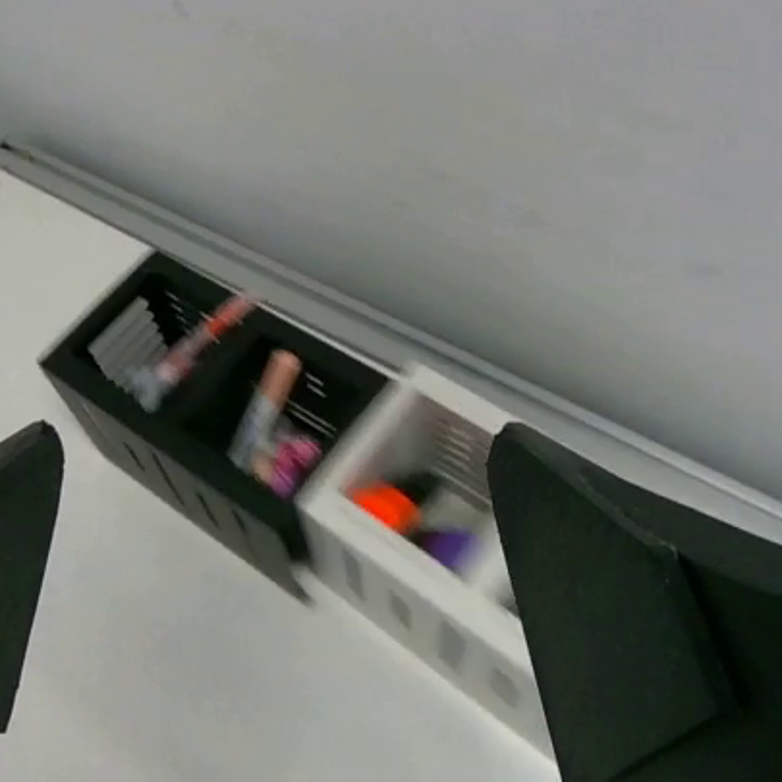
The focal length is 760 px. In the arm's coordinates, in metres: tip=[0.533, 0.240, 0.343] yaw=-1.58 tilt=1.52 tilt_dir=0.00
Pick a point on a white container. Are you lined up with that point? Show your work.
White container: pixel (427, 423)
Going straight down, the gripper lands at: (359, 750)
Error right in the picture ≈ 0.054 m
Error up in the picture ≈ 0.148 m
Picture right, in the arm's axes = (cos(yaw), sin(yaw)) = (cos(-1.58), sin(-1.58)) = (-0.009, -1.000)
Picture up, in the arm's axes = (-sin(yaw), cos(yaw)) = (1.000, -0.009)
Move = error right × picture right + error up × picture up = 0.054 × (-0.009, -1.000) + 0.148 × (1.000, -0.009) = (0.148, -0.055) m
Goal = tip + move = (0.533, 0.240) + (0.148, -0.055) = (0.681, 0.185) m
Distance to move = √(0.148² + (-0.055)²) = 0.158 m
Lined up (within 0.02 m)? 0.158 ≥ 0.02, so no
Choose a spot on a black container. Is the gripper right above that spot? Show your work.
Black container: pixel (170, 448)
Going straight down, the gripper lands at: (359, 750)
Error right in the picture ≈ -0.088 m
Error up in the picture ≈ 0.130 m
Picture right, in the arm's axes = (cos(yaw), sin(yaw)) = (cos(-1.58), sin(-1.58)) = (-0.009, -1.000)
Picture up, in the arm's axes = (-sin(yaw), cos(yaw)) = (1.000, -0.009)
Move = error right × picture right + error up × picture up = -0.088 × (-0.009, -1.000) + 0.130 × (1.000, -0.009) = (0.131, 0.087) m
Goal = tip + move = (0.533, 0.240) + (0.131, 0.087) = (0.664, 0.327) m
Distance to move = √(0.131² + 0.087²) = 0.157 m
Lined up (within 0.02 m)? 0.157 ≥ 0.02, so no
